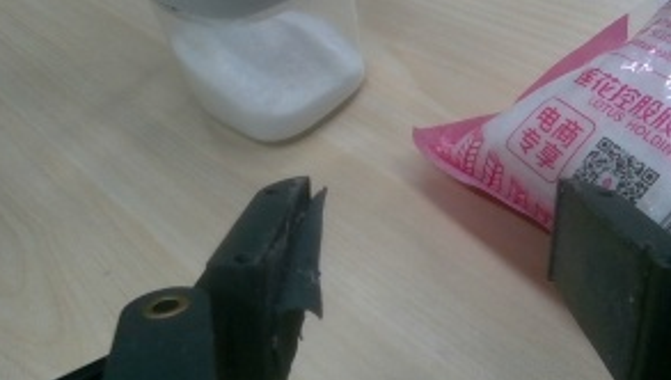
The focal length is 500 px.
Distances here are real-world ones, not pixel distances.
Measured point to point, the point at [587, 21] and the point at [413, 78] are 0.11 m apart.
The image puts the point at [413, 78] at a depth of 0.25 m.
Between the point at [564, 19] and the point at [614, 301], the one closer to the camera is the point at [614, 301].
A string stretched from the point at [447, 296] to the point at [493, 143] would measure 0.06 m.
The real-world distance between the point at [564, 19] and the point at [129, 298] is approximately 0.25 m.
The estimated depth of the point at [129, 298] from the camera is 0.19 m.
